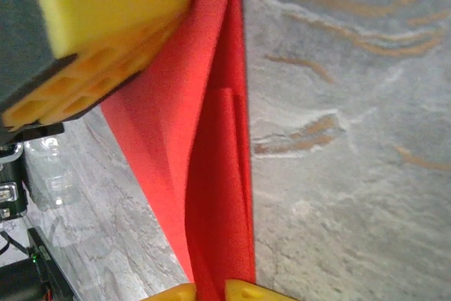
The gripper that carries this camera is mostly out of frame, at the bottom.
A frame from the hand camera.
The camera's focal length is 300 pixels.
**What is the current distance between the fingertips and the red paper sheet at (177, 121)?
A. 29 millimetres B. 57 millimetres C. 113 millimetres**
B

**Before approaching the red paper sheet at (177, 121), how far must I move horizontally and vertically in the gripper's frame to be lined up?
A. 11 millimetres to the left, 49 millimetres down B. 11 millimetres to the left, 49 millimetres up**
B

